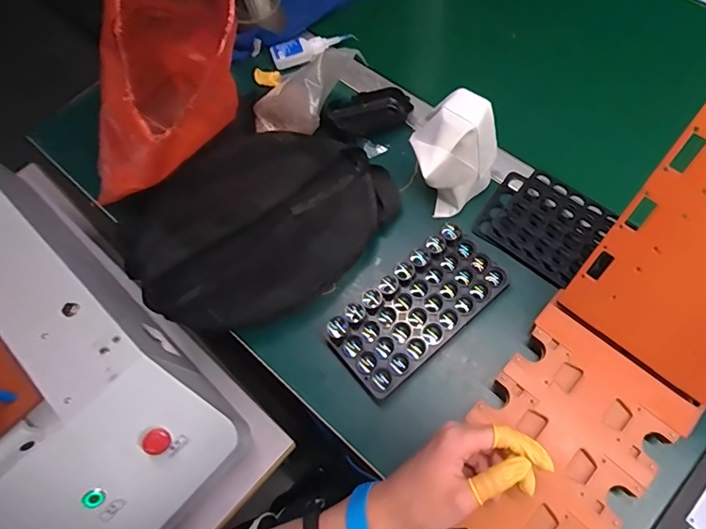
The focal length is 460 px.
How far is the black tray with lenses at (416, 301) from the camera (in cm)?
50.6
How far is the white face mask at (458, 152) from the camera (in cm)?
52.3
